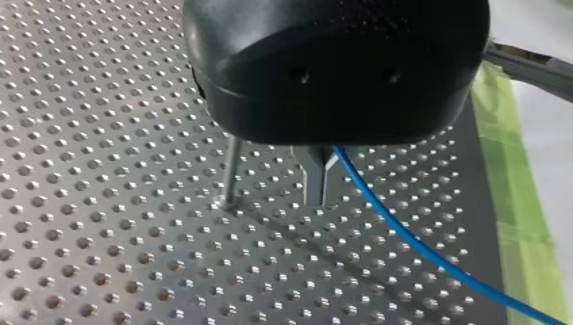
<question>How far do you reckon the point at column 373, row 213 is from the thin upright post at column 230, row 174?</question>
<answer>Around 12.6 centimetres.</answer>
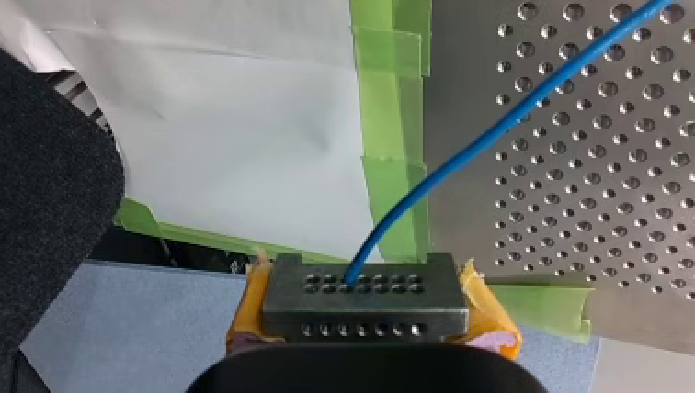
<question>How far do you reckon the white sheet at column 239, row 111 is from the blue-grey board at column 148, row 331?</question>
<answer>Around 30.8 centimetres.</answer>
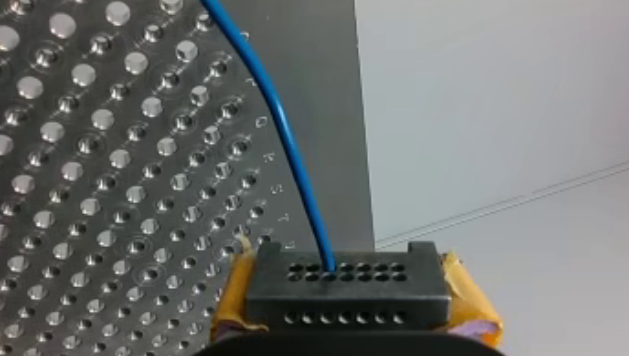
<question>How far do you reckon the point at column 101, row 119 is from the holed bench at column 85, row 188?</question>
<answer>Around 3.5 centimetres.</answer>
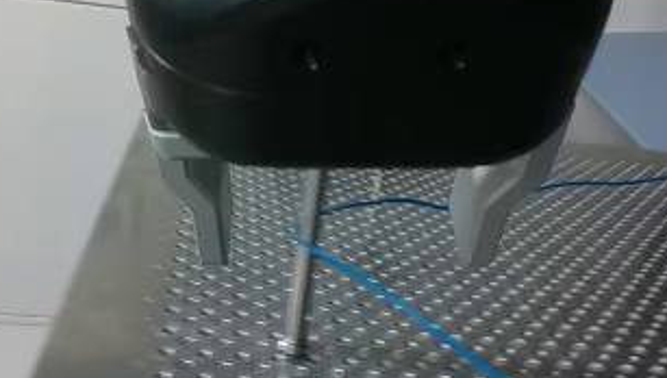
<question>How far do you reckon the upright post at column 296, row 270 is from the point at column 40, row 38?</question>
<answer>Around 100.2 centimetres.</answer>
